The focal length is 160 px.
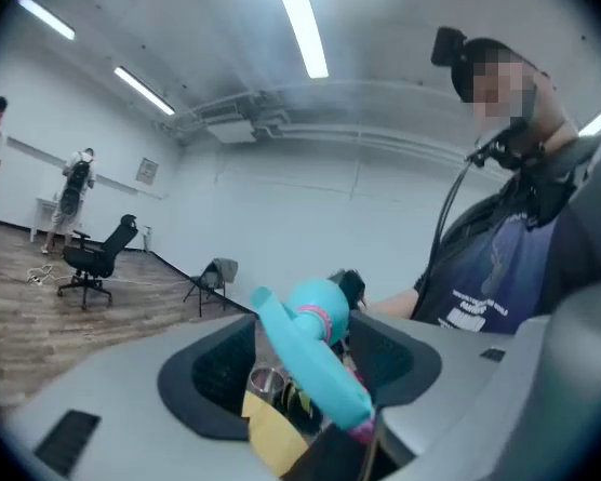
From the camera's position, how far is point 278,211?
2772 mm

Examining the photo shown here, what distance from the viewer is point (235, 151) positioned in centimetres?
325.6

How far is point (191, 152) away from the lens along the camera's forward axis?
12.300 ft

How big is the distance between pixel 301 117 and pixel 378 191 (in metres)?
1.905

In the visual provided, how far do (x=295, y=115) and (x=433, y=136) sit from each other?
7.946 feet

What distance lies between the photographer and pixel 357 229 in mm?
2379

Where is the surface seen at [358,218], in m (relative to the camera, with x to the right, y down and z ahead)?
(0.882, -0.325, 2.389)

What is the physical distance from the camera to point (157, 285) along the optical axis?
2363 millimetres

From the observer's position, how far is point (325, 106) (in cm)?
219.1

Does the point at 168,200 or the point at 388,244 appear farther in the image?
the point at 168,200

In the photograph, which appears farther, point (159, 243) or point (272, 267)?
point (159, 243)

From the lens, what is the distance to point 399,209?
222.1cm

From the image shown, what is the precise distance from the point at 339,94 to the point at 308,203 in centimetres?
194.5

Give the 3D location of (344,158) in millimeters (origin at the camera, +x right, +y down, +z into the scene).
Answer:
(749, -1401, 2536)

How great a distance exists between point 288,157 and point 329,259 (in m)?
2.020

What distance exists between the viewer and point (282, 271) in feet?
8.620

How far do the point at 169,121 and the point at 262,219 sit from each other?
12.427 feet

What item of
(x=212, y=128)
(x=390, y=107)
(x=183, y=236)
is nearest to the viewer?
(x=390, y=107)

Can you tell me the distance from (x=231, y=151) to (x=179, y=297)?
318.6cm

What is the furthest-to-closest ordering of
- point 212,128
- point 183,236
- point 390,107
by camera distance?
point 183,236 → point 212,128 → point 390,107

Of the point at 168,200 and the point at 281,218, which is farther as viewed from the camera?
the point at 168,200

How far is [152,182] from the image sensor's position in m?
3.372

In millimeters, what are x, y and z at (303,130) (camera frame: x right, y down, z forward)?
(40, -1759, 2280)
